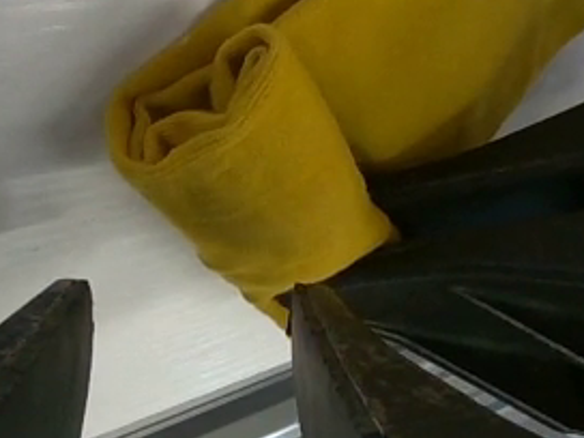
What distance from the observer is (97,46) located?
141 mm

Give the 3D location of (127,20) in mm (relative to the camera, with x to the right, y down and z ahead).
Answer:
(-28, -34, 141)

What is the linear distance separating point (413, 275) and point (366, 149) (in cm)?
3.0

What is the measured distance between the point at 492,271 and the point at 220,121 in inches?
2.48

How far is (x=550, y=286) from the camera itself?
0.175 m

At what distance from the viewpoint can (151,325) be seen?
201 millimetres

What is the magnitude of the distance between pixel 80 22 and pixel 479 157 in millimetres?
85

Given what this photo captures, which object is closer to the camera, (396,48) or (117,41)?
(117,41)

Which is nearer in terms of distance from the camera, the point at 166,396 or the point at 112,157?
the point at 112,157

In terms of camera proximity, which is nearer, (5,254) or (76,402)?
(76,402)

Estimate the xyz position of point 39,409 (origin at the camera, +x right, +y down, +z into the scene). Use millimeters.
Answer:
(-31, 23, 101)

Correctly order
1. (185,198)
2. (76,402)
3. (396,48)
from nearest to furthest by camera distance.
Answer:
(76,402)
(185,198)
(396,48)

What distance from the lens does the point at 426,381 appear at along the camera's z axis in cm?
9.7

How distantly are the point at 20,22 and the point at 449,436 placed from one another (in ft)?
0.301

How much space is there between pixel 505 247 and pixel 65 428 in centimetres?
9.1

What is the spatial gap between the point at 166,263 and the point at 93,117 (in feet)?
0.160

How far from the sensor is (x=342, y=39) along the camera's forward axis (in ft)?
0.535

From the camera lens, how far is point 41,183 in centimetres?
15.3

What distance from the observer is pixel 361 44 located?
6.57 inches

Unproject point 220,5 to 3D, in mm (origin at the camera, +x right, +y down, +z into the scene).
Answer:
(-13, -39, 151)

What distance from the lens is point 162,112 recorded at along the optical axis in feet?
0.494

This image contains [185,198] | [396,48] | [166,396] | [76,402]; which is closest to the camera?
[76,402]

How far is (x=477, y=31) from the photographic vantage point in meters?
0.183
